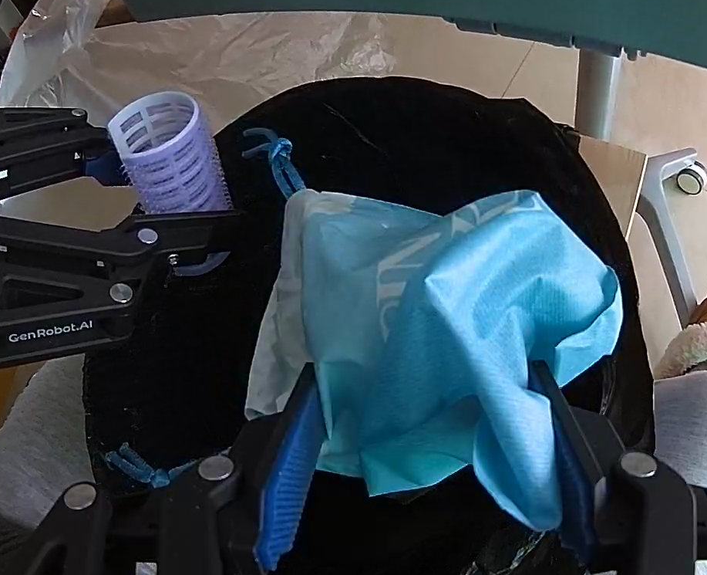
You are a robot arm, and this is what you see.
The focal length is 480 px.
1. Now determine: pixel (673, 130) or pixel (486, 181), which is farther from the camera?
Pixel (673, 130).
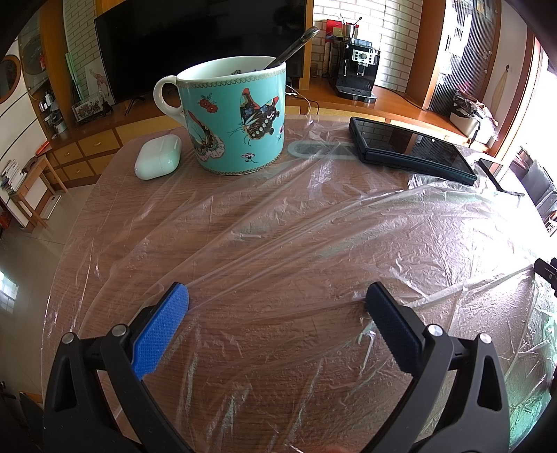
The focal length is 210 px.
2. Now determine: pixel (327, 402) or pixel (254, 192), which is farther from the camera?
Pixel (254, 192).
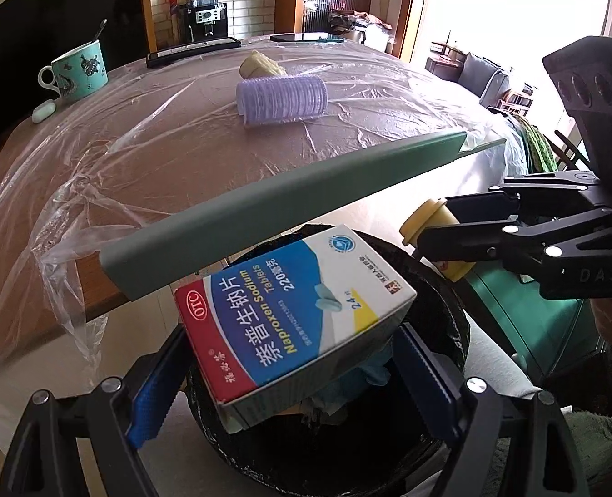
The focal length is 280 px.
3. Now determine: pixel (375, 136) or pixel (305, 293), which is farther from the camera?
Pixel (375, 136).
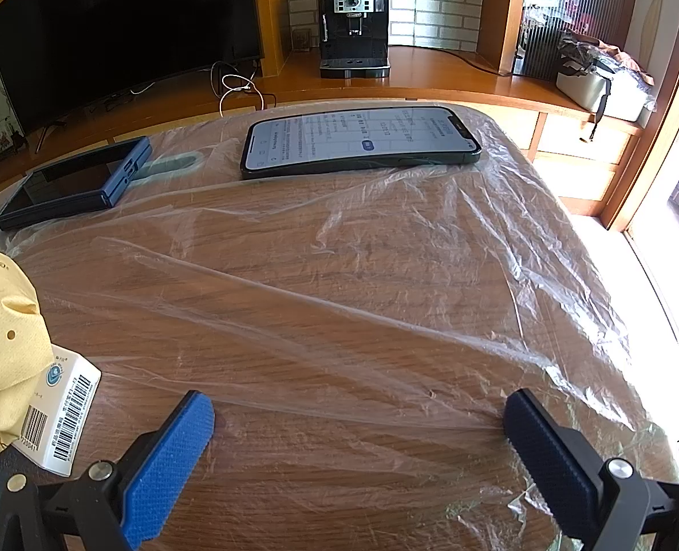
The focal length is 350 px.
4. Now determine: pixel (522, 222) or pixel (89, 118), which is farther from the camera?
Pixel (89, 118).
